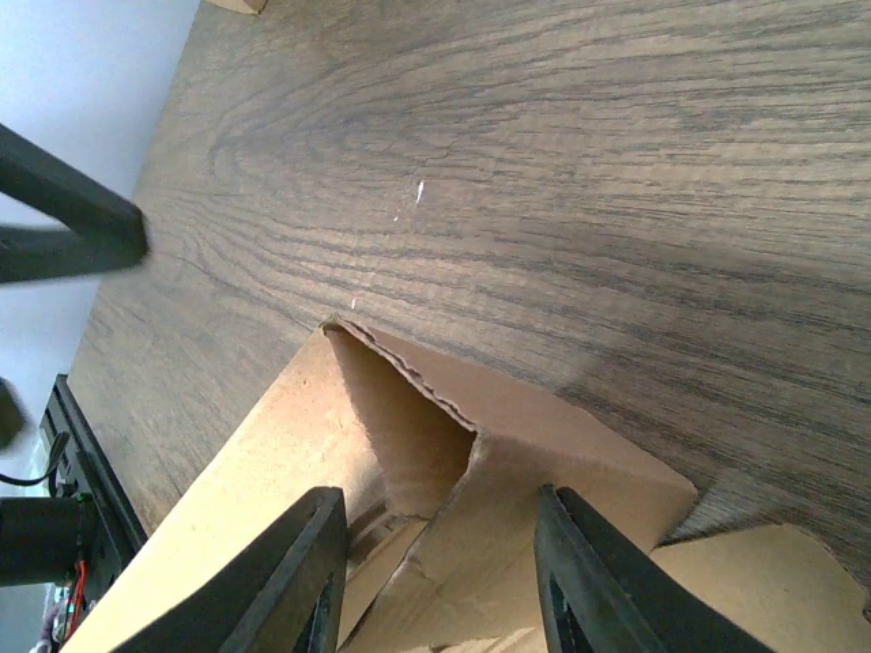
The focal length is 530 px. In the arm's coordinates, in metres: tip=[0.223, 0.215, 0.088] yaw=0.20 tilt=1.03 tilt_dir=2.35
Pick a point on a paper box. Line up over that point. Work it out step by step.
Paper box: pixel (440, 448)
Spot straight below the gripper: (441, 518)
Offset right in the image ≈ -0.004 m
Offset up in the image ≈ 0.013 m
Image right, in the arm's axes = (cos(yaw), sin(yaw)) = (cos(0.20), sin(0.20)) = (0.980, 0.199)
Image up, in the arm's axes = (-sin(yaw), cos(yaw)) = (-0.199, 0.980)
Move = offset right · image right + offset up · image up = -0.004 · (0.980, 0.199) + 0.013 · (-0.199, 0.980) = (-0.007, 0.012) m
Goal = tip + move = (0.223, 0.215) + (-0.007, 0.012) = (0.216, 0.227) m
Length of the move = √((-0.007)² + 0.012²) = 0.014 m
Lined up to begin with (within 0.02 m)? 0.014 < 0.02, so yes
